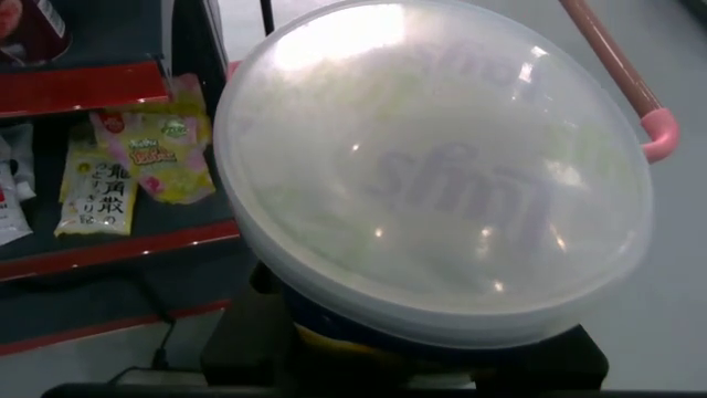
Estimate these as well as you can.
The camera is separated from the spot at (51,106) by 0.36 m.
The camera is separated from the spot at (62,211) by 0.68 m.
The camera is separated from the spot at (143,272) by 1.05 m.
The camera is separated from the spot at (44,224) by 0.69 m.
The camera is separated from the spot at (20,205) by 0.70 m.
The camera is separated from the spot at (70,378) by 0.98 m.
